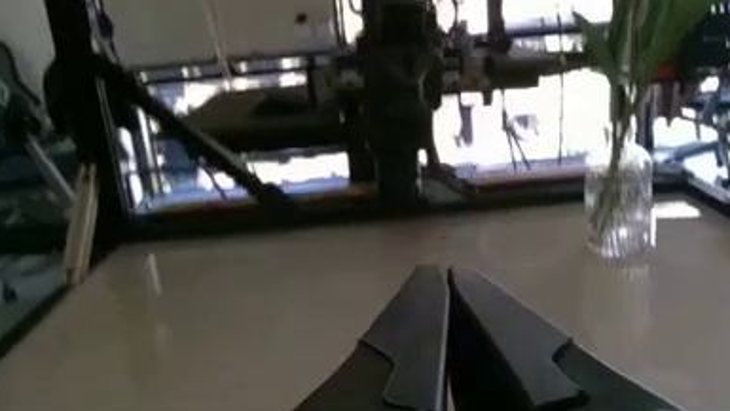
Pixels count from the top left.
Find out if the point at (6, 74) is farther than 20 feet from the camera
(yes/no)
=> no
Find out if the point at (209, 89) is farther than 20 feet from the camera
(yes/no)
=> no
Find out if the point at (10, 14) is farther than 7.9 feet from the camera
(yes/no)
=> yes
